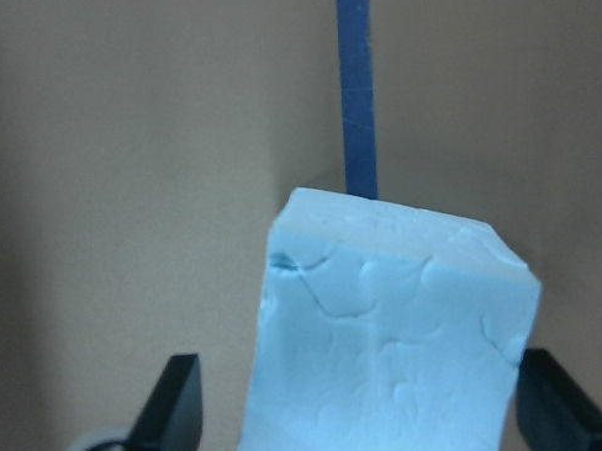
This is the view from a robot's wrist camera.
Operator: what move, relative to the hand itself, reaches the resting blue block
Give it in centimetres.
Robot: right by 0.6, then up by 3.1, then back by 3.6
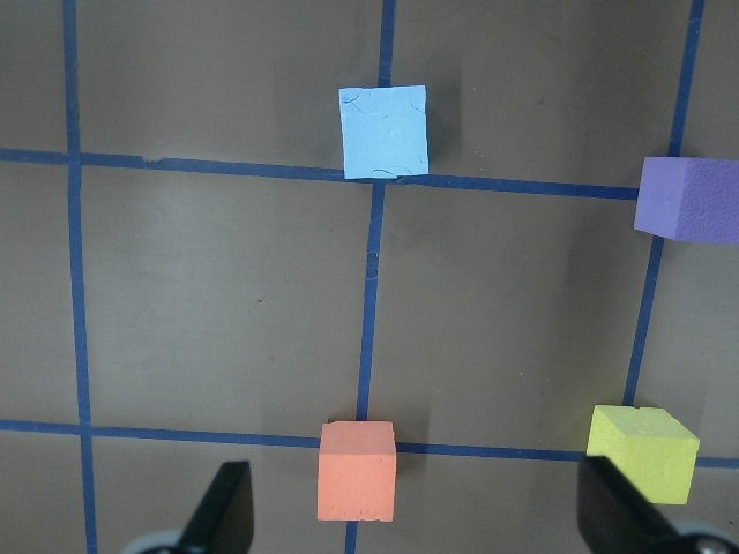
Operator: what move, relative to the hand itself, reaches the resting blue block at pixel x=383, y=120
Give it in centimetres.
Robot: left by 0.5, then up by 14.7, then forward by 22.4
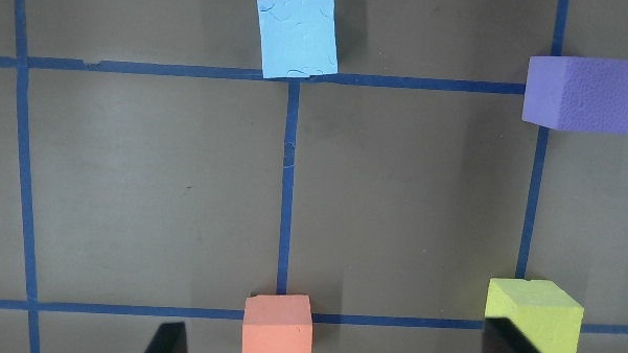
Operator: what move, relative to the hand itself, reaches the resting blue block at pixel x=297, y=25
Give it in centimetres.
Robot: left by 1.2, then up by 13.9, then forward by 23.0
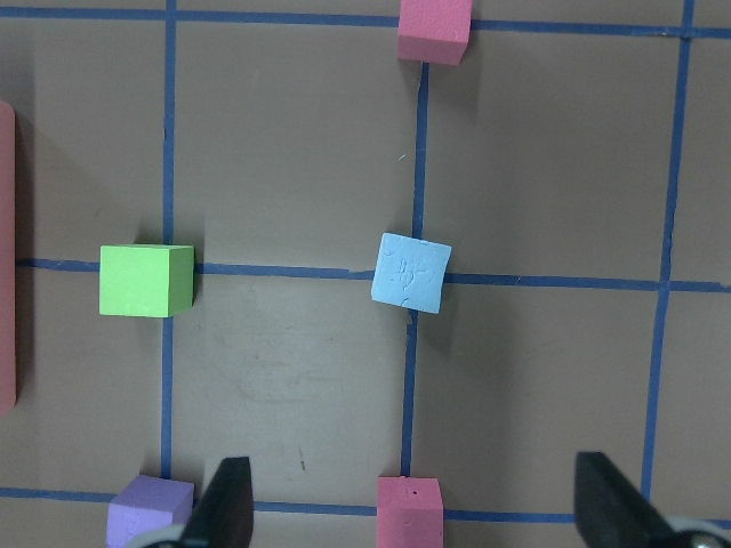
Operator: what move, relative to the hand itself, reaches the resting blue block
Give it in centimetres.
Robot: right by 2.6, then up by 3.5, then forward by 30.5
